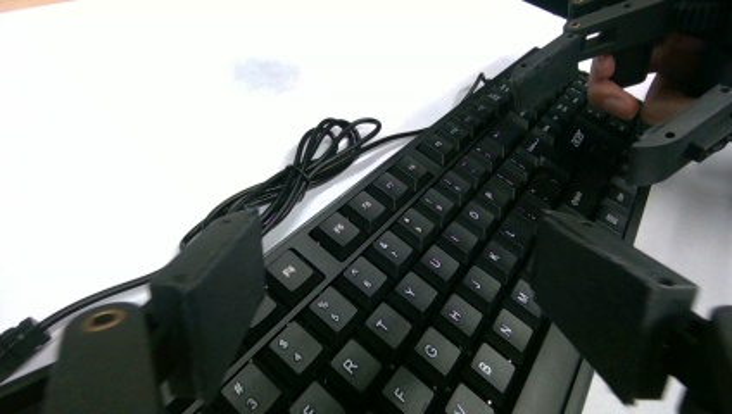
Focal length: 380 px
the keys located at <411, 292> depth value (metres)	0.147
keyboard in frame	yes
